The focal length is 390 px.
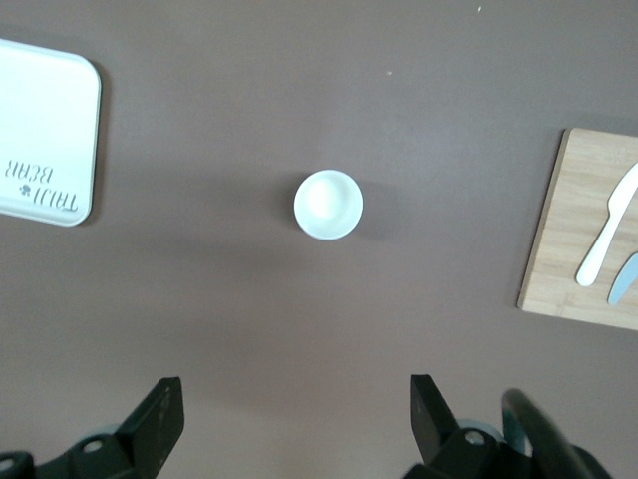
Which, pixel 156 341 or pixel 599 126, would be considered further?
pixel 156 341

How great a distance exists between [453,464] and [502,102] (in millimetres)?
486

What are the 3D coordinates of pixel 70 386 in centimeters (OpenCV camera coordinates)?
(-38.3, 22.2, 58.2)

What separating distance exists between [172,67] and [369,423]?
561 millimetres

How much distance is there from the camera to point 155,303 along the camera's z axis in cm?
54.9

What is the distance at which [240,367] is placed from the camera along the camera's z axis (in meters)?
0.560

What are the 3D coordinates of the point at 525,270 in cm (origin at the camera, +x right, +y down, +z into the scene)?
(27.3, 4.0, 51.3)

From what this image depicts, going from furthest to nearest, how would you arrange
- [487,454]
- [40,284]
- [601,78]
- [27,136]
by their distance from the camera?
[40,284] → [27,136] → [601,78] → [487,454]

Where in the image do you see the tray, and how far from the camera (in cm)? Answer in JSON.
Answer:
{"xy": [45, 131], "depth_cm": 50.9}

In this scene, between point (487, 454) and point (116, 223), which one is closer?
point (487, 454)

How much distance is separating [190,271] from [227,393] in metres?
0.191

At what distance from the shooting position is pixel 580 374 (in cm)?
53.5

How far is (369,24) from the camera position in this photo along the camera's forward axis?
46.8 cm

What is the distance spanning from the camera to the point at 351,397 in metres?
0.560

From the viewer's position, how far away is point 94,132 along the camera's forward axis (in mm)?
505

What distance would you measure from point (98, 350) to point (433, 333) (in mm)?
489

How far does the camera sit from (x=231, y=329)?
0.550 meters

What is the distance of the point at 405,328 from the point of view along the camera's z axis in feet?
1.761
